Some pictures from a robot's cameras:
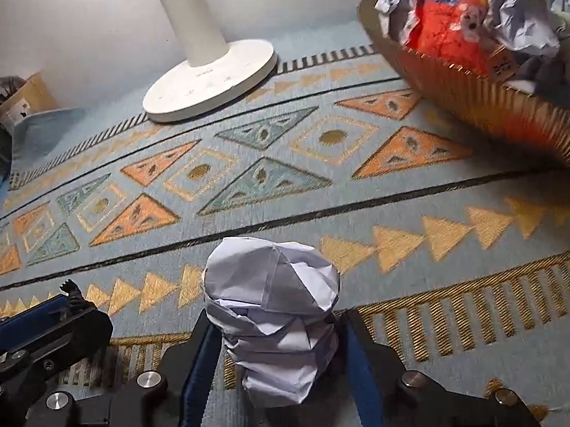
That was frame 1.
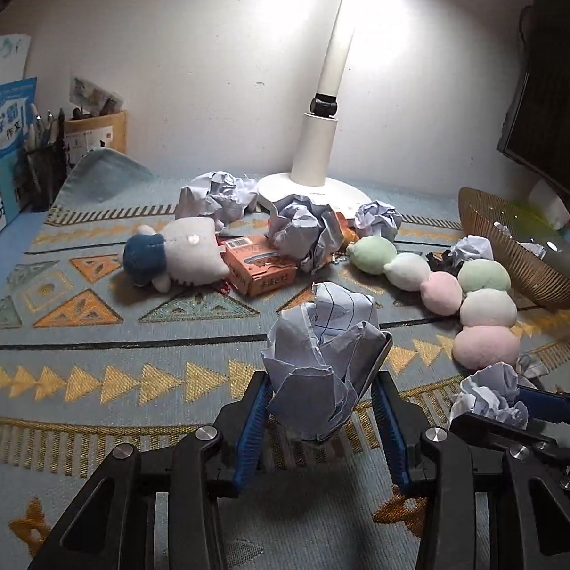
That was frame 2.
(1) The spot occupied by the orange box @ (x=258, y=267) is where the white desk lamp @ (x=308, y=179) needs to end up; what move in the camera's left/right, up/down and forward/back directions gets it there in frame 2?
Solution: Left 2.9 centimeters / down 14.2 centimeters / back 16.1 centimeters
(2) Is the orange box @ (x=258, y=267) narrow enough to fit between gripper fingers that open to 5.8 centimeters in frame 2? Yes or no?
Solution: Yes
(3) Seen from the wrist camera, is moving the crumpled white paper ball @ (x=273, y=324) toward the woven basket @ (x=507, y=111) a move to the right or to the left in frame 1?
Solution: Right
